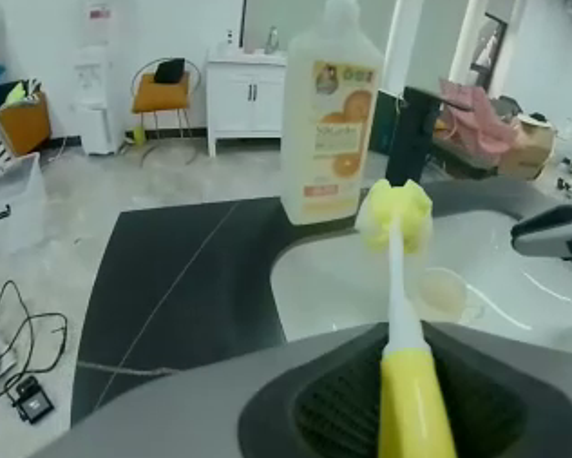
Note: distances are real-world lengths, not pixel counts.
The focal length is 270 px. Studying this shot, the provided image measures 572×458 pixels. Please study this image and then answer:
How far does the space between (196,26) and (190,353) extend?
2.585m

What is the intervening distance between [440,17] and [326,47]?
11.160ft

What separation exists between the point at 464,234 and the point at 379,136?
2226 millimetres

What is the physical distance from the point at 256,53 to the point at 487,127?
86.50 inches

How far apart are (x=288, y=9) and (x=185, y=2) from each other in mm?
899

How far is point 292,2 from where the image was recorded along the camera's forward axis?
2.082 meters

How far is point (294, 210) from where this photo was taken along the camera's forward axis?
34.5 centimetres

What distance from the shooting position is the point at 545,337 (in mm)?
203

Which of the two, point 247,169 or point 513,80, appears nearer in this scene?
point 247,169

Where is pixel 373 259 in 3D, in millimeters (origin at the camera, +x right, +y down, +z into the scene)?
(108, 41, 337)

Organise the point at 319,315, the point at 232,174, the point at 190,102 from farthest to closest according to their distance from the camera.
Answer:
1. the point at 190,102
2. the point at 232,174
3. the point at 319,315

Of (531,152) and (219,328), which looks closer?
(219,328)

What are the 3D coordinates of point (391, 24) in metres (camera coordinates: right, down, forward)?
(0.951, -2.187, 2.273)

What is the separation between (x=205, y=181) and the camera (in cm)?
197.2

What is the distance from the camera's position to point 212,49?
2.153 meters

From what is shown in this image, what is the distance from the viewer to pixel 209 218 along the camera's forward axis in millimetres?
376

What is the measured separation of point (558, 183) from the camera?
206.1 centimetres

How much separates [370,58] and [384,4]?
296.3 cm

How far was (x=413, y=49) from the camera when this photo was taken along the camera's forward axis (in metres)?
2.436

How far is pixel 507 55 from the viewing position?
2423mm

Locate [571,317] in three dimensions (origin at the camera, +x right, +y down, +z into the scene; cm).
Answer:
(33.4, 13.1, 21.0)

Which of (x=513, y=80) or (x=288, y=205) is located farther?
(x=513, y=80)

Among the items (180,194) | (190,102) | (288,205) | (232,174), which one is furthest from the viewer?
(190,102)
